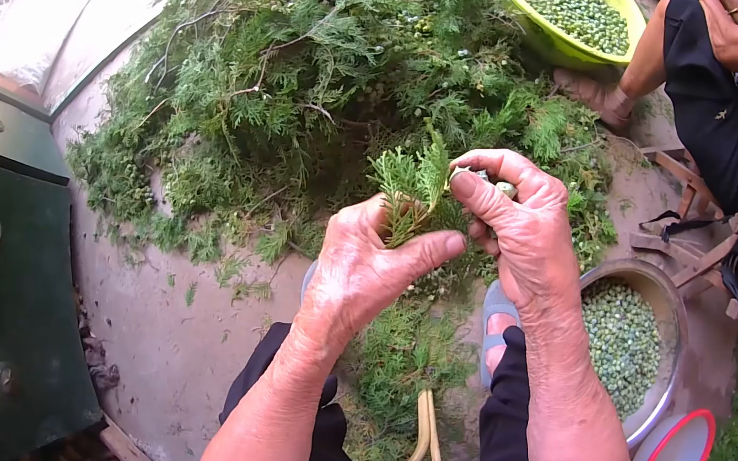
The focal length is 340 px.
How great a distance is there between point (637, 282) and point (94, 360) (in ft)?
4.920

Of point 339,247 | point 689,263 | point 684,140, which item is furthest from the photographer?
point 689,263

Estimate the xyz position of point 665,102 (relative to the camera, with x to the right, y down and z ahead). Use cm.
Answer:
(93.9, -43.5, 71.1)

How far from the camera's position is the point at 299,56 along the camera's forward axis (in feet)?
1.591

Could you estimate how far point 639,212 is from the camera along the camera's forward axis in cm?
67.8

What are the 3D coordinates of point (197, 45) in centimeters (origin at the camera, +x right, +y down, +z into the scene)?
(-33.1, -35.9, 52.1)

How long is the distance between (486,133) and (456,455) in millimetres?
726

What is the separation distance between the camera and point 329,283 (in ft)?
0.704

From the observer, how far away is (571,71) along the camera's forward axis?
677mm

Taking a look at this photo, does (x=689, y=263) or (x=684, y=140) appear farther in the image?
(x=689, y=263)

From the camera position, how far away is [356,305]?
20.8cm

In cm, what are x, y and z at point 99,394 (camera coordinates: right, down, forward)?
(-84.8, 49.0, 70.5)

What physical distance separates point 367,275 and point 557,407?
0.177 meters

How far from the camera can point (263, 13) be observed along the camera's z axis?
1.441 feet

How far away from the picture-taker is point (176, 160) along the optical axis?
2.475ft

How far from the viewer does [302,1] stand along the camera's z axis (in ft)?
1.543

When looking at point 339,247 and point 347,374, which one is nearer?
point 339,247

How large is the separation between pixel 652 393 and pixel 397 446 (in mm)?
644

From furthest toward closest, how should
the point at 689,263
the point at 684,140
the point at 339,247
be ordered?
the point at 689,263, the point at 684,140, the point at 339,247

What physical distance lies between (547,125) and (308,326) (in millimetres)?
656

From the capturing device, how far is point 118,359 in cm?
74.0

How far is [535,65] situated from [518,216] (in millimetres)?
718

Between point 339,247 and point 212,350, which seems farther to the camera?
point 212,350
